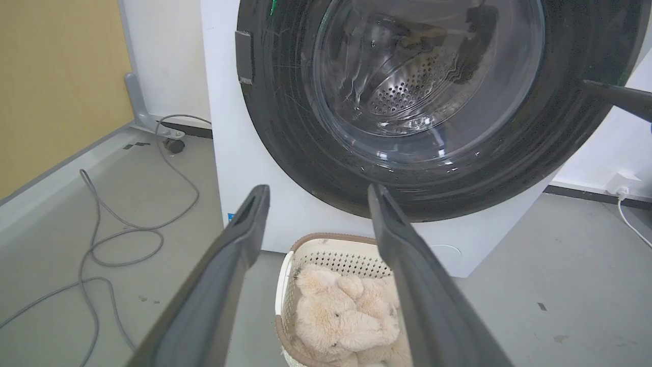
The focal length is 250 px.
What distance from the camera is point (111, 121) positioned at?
83.7 centimetres

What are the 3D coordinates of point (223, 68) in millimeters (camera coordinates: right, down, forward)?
(-146, -161, 361)

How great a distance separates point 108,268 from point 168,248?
0.423 ft

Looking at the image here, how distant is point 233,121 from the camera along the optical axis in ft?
1.350

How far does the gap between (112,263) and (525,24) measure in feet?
2.958

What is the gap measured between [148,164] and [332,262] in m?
0.751

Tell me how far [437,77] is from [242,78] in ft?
1.006

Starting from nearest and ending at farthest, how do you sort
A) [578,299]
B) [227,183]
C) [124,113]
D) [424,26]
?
[424,26] < [227,183] < [578,299] < [124,113]

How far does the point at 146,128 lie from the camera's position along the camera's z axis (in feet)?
3.108

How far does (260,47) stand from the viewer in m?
0.314

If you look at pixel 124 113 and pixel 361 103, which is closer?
pixel 361 103

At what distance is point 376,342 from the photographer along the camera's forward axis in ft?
1.296

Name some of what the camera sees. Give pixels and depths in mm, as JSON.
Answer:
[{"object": "washing machine door", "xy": [428, 102], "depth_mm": 430}]

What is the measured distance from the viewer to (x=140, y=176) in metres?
0.819

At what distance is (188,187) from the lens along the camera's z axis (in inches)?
31.55

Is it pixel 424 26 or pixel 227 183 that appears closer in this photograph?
pixel 424 26

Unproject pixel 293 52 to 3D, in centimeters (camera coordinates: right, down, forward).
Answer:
(-4.1, -17.2, 33.9)

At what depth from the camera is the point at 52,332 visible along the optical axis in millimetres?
435
